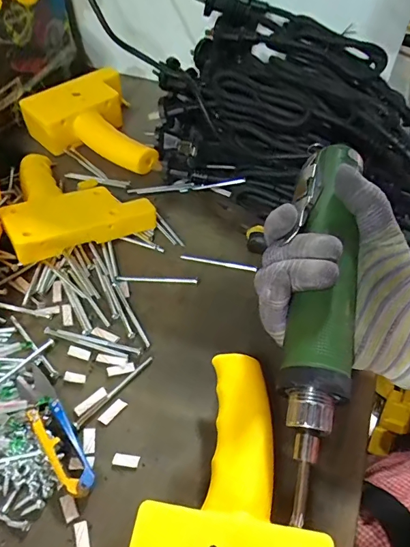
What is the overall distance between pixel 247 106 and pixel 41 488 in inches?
14.52

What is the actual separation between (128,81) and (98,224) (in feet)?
0.941

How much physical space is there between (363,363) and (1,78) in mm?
464

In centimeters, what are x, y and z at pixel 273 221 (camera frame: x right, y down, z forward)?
(4.5, -3.3, 26.2)

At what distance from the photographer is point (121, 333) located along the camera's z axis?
1.041ft

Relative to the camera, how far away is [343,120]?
1.316ft

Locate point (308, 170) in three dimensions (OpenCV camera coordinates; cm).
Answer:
(7.3, -7.2, 28.6)

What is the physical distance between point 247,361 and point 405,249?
124mm

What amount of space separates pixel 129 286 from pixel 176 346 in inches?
2.92

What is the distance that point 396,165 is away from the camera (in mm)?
399

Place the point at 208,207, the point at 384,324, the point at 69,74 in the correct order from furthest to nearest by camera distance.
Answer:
the point at 69,74
the point at 208,207
the point at 384,324

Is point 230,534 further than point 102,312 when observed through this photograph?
No

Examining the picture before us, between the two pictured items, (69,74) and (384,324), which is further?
(69,74)

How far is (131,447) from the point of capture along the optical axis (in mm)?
261

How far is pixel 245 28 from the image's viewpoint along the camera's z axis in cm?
43.3

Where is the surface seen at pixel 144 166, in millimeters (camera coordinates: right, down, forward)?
(-65, -113, 440)

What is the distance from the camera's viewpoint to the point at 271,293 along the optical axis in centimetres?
23.4

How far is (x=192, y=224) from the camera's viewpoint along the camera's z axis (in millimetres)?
400

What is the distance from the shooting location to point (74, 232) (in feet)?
1.141

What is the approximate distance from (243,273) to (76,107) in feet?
0.887

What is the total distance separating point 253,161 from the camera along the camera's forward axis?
41.8cm

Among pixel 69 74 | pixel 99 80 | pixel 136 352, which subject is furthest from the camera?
pixel 69 74

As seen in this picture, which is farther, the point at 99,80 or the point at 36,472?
the point at 99,80
